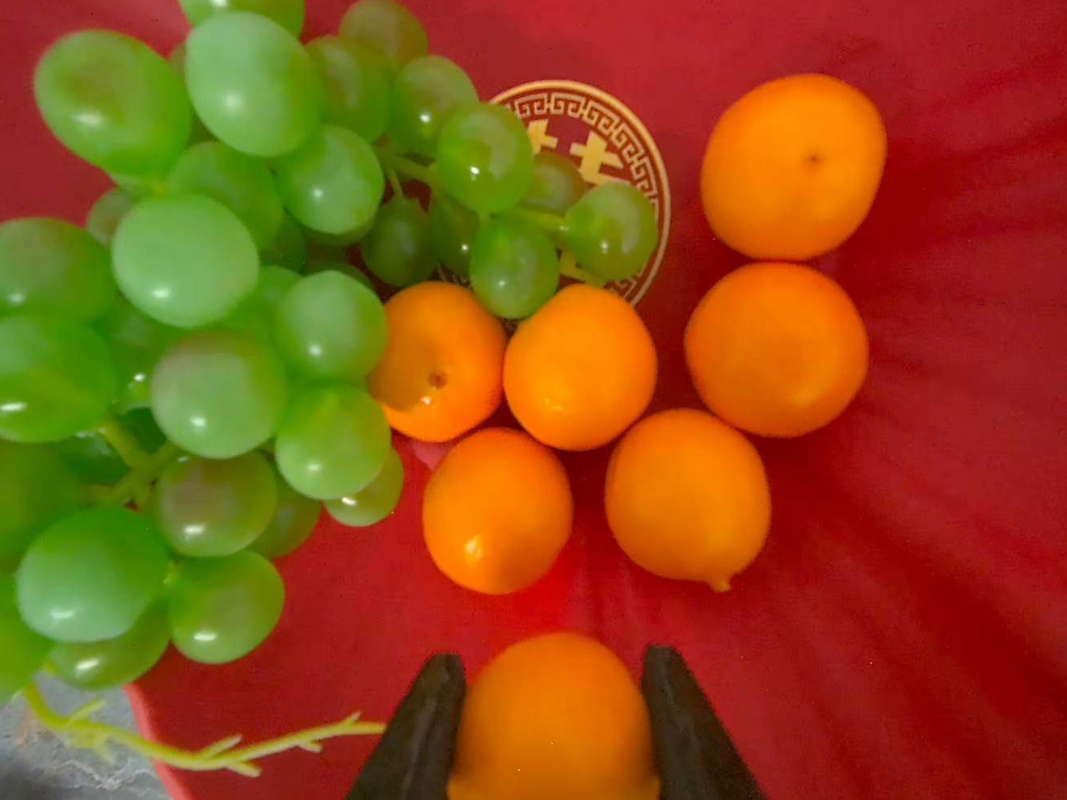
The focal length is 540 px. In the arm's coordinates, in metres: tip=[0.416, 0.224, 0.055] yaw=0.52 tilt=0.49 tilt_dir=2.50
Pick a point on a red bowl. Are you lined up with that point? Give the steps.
Red bowl: pixel (1059, 517)
Going straight down, the gripper lands at: (541, 678)
Gap right in the image: about 0.079 m
Gap up in the image: about 0.029 m
Image right, in the arm's axes = (cos(yaw), sin(yaw)) = (cos(0.52), sin(0.52)) = (0.868, 0.497)
Image up, in the arm's axes = (-sin(yaw), cos(yaw)) = (-0.497, 0.868)
Move = gap right * image right + gap up * image up = 0.079 * (0.868, 0.497) + 0.029 * (-0.497, 0.868) = (0.054, 0.064) m
Target = tip + move = (0.416, 0.224) + (0.054, 0.064) = (0.470, 0.288) m
Length of the move = sqrt(0.054^2 + 0.064^2) = 0.084 m
Lined up (within 0.02 m)? 0.084 >= 0.02, so no
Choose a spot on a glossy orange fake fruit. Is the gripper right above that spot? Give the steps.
Glossy orange fake fruit: pixel (773, 332)
Going straight down, the gripper lands at: (541, 678)
Gap right in the image: about 0.040 m
Gap up in the image: about 0.056 m
Image right, in the arm's axes = (cos(yaw), sin(yaw)) = (cos(0.52), sin(0.52)) = (0.868, 0.497)
Image up, in the arm's axes = (-sin(yaw), cos(yaw)) = (-0.497, 0.868)
Move = gap right * image right + gap up * image up = 0.040 * (0.868, 0.497) + 0.056 * (-0.497, 0.868) = (0.007, 0.068) m
Target = tip + move = (0.416, 0.224) + (0.007, 0.068) = (0.423, 0.292) m
Length of the move = sqrt(0.007^2 + 0.068^2) = 0.068 m
Lined up (within 0.02 m)? 0.068 >= 0.02, so no
